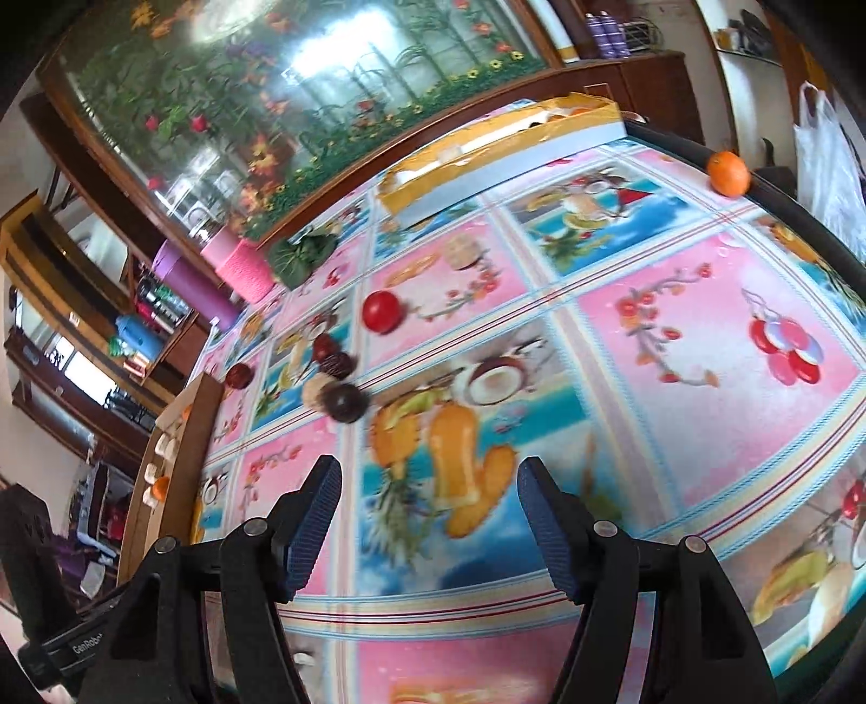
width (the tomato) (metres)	0.03
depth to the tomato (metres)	0.23
